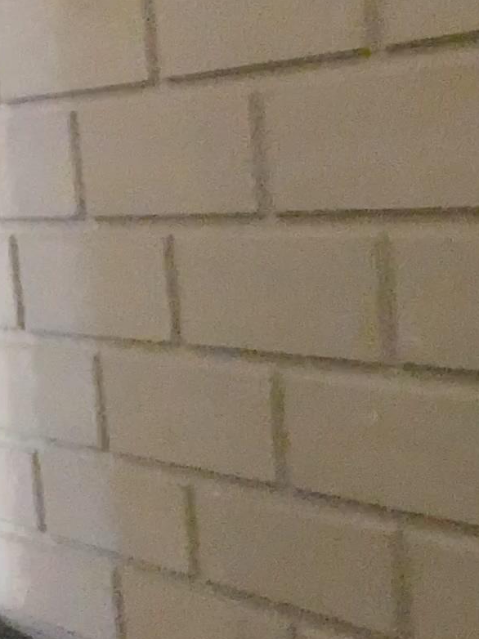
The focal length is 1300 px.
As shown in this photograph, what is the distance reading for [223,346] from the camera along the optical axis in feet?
9.19

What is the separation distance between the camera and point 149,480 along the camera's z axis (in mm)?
3094

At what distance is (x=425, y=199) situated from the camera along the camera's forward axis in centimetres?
229

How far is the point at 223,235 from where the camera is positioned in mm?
2756

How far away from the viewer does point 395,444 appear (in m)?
2.43

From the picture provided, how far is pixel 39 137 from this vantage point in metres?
3.28

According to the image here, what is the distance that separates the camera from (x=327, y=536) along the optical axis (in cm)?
262
